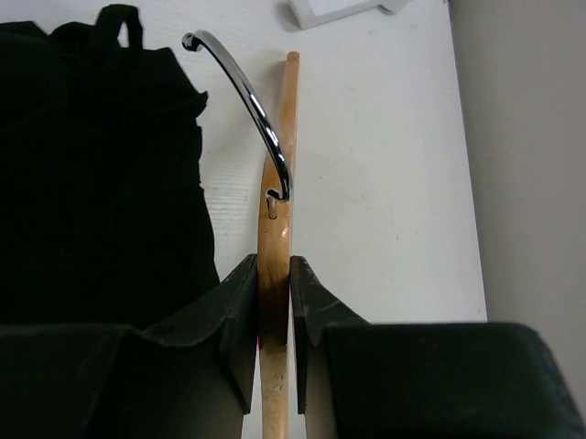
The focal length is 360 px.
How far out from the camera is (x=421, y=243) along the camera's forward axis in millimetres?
437

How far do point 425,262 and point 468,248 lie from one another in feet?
0.339

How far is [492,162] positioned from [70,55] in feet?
1.805

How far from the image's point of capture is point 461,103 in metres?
0.551

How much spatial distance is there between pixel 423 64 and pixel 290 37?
8.93 inches

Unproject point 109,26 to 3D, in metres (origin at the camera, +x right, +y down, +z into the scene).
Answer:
(-0.095, -0.101, 0.182)

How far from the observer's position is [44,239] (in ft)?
0.625

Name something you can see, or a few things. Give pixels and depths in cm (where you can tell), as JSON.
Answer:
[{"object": "metal hook", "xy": [245, 101]}, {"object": "trousers", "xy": [92, 183], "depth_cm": 20.4}]

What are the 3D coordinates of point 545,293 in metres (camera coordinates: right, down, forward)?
(0.345, 0.095, 0.489)

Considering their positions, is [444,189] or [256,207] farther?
[444,189]

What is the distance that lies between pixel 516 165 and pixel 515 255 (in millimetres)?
131

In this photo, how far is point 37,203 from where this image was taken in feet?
0.612

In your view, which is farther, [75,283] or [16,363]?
[75,283]

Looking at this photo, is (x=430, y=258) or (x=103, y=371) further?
(x=430, y=258)

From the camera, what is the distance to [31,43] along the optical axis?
0.566 ft

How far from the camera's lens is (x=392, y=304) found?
0.394m

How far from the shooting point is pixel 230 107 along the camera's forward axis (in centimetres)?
30.6

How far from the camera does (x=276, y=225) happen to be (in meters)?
0.126
